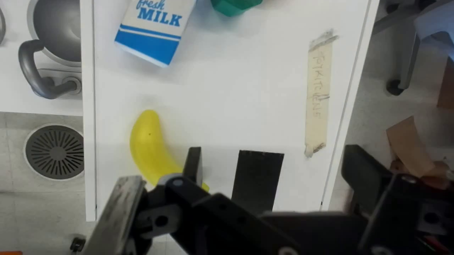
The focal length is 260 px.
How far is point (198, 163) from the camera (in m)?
0.135
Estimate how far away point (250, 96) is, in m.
0.256
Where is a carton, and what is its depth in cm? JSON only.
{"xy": [152, 31], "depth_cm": 17.7}
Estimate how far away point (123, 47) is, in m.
0.180
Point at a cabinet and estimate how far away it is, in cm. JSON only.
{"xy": [241, 88], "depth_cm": 25.2}
